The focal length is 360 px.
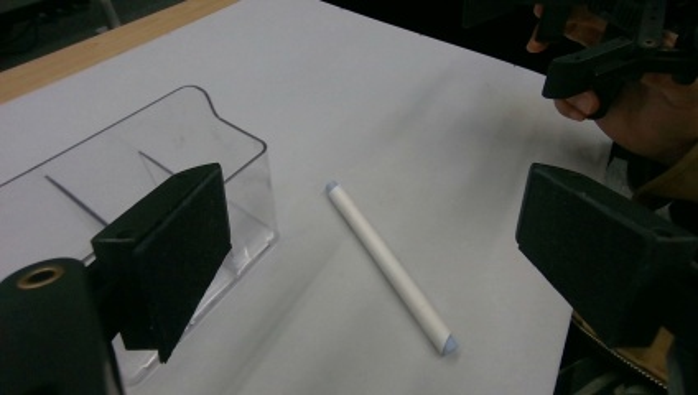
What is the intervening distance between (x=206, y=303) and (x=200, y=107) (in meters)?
0.121

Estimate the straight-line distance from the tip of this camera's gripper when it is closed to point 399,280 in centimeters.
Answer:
13.6

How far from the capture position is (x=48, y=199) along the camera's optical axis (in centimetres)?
16.6

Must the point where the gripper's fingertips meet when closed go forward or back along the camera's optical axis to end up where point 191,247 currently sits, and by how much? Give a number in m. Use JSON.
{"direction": "back", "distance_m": 0.035}

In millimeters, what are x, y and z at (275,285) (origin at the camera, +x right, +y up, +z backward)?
(-49, -58, -238)

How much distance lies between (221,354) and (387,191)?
16.8cm

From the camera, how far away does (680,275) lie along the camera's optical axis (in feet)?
0.206

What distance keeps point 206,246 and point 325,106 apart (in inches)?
11.81

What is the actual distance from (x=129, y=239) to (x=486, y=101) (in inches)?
15.13

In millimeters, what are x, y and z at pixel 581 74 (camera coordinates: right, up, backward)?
(120, 64, -183)

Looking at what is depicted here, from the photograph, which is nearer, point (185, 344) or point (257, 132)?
point (185, 344)

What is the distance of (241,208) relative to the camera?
0.656 ft

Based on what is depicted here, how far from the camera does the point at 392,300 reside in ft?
0.770

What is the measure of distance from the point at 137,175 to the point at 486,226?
0.787 feet

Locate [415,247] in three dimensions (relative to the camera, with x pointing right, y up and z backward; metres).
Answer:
(0.049, -0.036, -0.261)

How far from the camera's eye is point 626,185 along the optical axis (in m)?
0.324

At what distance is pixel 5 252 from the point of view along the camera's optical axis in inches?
6.30

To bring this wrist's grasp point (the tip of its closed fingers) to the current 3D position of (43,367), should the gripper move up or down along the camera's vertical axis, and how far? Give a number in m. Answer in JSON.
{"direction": "down", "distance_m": 0.019}

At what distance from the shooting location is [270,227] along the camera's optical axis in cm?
24.4

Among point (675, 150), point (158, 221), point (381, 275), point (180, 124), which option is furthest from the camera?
point (675, 150)

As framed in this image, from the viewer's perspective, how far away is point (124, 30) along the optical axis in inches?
18.79

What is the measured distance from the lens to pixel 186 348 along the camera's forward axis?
21.1 centimetres

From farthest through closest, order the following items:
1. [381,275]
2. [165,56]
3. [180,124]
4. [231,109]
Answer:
[165,56] → [231,109] → [381,275] → [180,124]

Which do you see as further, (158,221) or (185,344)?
(185,344)

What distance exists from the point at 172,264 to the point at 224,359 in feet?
0.540

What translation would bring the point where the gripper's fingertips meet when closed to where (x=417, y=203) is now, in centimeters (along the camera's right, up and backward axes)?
(4.5, -0.2, -17.6)

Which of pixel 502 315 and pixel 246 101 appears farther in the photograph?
pixel 246 101
